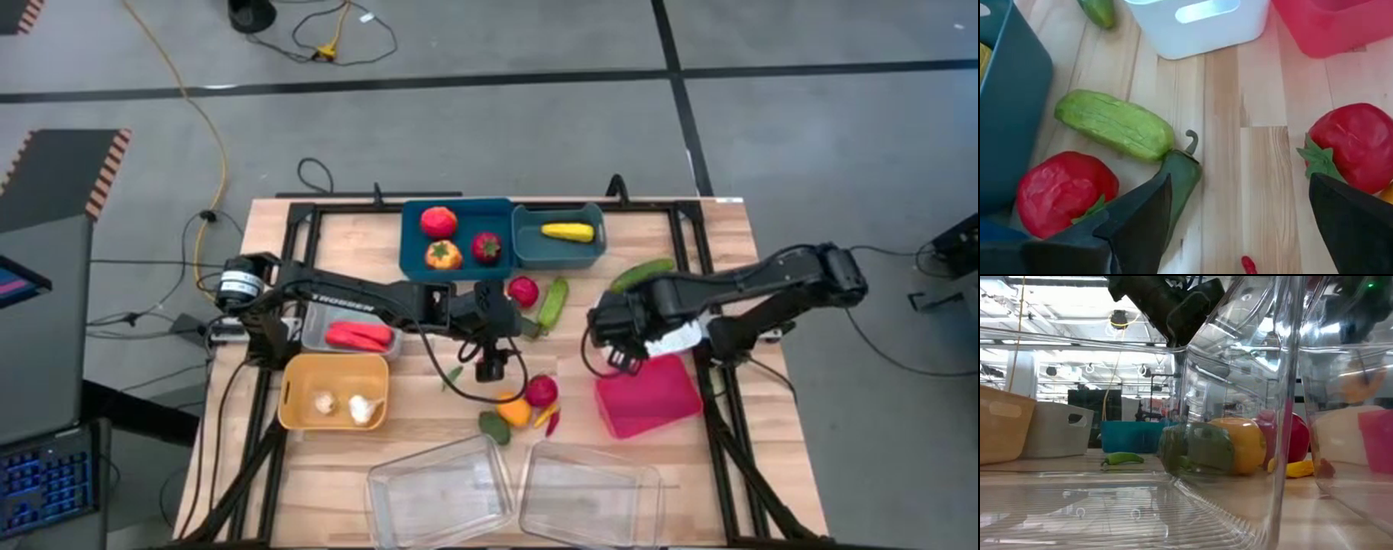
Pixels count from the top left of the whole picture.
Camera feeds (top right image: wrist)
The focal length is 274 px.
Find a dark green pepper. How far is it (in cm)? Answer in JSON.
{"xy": [1178, 179], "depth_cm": 21.0}
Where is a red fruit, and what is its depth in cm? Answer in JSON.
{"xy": [1066, 192], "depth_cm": 18.6}
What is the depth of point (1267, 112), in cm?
26.0
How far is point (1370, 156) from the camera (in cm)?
17.5
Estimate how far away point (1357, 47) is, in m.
0.28
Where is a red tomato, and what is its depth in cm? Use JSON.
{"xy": [1361, 146], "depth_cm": 17.6}
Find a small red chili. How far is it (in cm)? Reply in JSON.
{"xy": [1251, 271], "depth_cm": 20.4}
